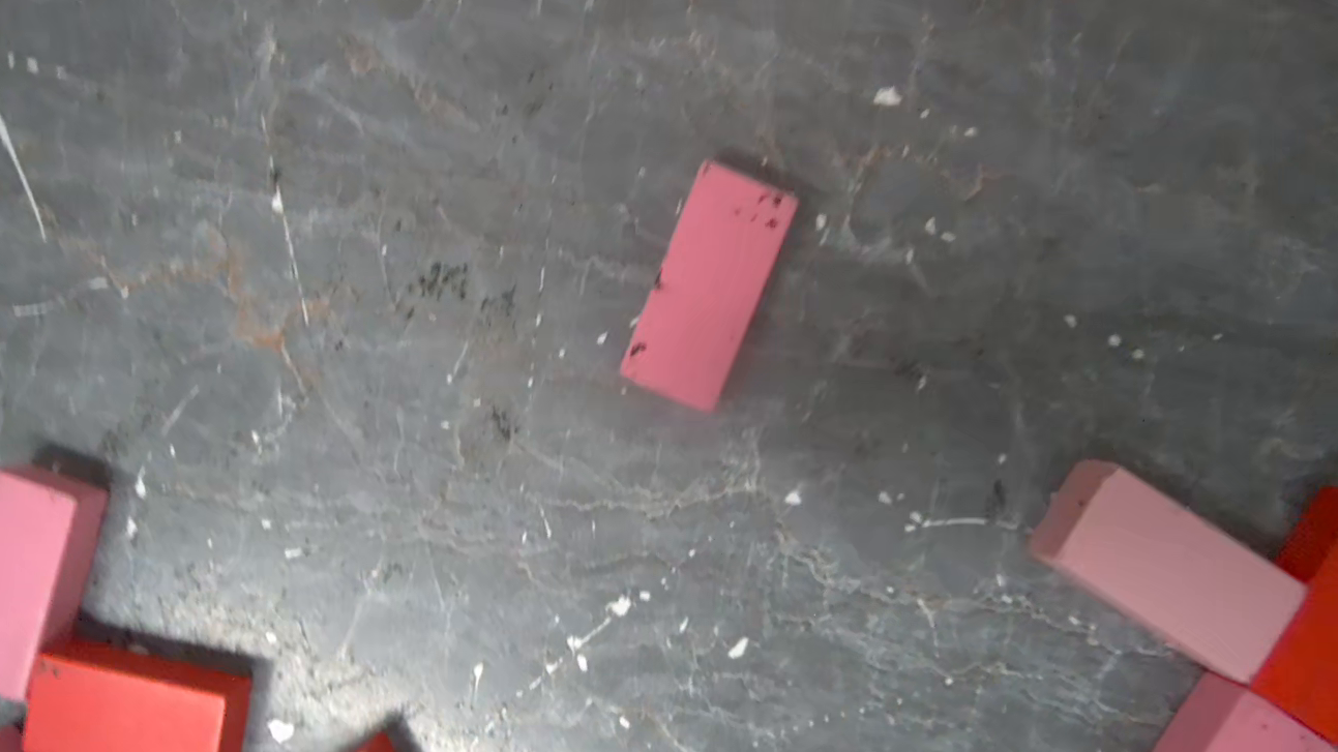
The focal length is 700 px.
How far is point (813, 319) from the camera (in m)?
0.208
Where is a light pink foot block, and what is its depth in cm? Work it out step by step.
Pixel: (1120, 537)
Endpoints: (1134, 619), (1199, 517)
Size in the image = √((1199 − 1134)² + (619 − 517)²) = 121 px
True size ≈ 3.1 cm
Depth = focal length × true size / size in the image = 700 × 3.1 / 121 = 17.9 cm
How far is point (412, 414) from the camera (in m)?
0.215
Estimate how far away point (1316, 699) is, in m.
0.186
